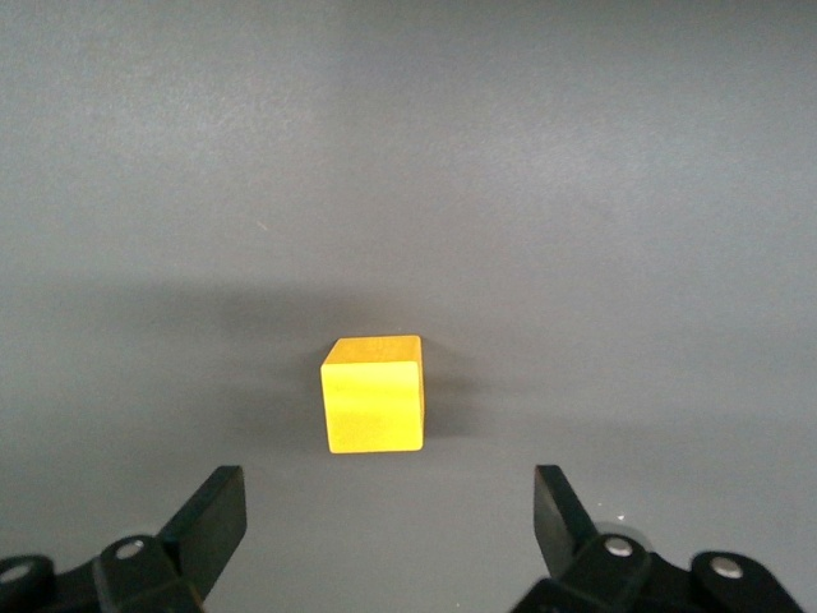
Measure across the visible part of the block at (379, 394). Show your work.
Actual size ≈ 5.1 cm
Endpoints: (323, 397), (422, 392)
Size in the image = √((422 - 323)² + (397 - 392)²) = 99 px
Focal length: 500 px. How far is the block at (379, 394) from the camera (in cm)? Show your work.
Depth = focal length · actual size / size in the image = 500 · 5.1 / 99 = 25.8 cm
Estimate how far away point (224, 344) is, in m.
0.302
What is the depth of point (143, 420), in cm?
31.4
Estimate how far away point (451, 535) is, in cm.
32.7
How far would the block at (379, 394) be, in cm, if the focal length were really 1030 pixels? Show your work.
Depth = focal length · actual size / size in the image = 1030 · 5.1 / 99 = 53.1 cm
